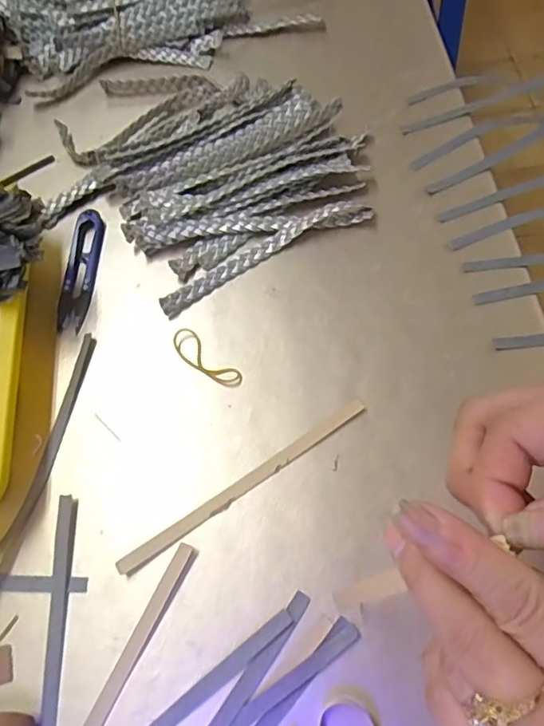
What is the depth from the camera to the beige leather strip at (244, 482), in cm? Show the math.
Edges: (117, 572), (364, 406)
Real size across the view ≈ 18.1 cm
Apparent size = sqrt((364 - 117)^2 + (572 - 406)^2) = 298 px
Focal length ≈ 540 px
Distance = focal length * real size / apparent size = 540 * 18.1 / 298 = 32.8 cm
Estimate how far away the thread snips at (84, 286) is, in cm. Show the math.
Edges: (88, 209), (62, 331)
Real size across the view ≈ 9.3 cm
Apparent size = sqrt((88 - 62)^2 + (331 - 209)^2) = 125 px
Distance = focal length * real size / apparent size = 540 * 9.3 / 125 = 40.2 cm
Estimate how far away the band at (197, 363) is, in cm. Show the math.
Edges: (175, 332), (236, 387)
Real size across the view ≈ 5.5 cm
Apparent size = sqrt((236 - 175)^2 + (387 - 332)^2) = 82 px
Distance = focal length * real size / apparent size = 540 * 5.5 / 82 = 36.2 cm
